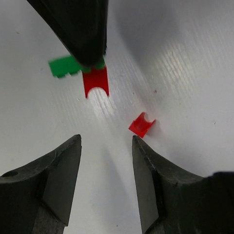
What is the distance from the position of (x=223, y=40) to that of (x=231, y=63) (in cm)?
2.3

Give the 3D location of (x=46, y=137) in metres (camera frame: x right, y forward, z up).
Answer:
(-0.087, 0.235, -0.025)

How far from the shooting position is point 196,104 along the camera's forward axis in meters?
0.188

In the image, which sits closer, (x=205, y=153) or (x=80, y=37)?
(x=80, y=37)

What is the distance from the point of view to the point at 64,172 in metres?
0.102

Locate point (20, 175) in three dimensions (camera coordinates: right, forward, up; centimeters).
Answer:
(-3.8, 7.3, -2.3)

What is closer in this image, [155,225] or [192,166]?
[155,225]

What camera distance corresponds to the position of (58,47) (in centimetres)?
22.8

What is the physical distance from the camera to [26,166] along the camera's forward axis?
8.7cm

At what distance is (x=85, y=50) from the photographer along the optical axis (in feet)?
0.329

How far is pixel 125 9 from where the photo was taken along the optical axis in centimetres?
20.5

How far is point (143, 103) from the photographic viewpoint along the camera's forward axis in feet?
0.663

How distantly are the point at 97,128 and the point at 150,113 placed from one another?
0.062 metres

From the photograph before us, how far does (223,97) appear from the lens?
18.2 centimetres

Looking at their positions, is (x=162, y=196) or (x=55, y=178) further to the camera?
(x=55, y=178)

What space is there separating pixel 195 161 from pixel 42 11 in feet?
0.584

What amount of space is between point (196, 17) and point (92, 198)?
8.72 inches
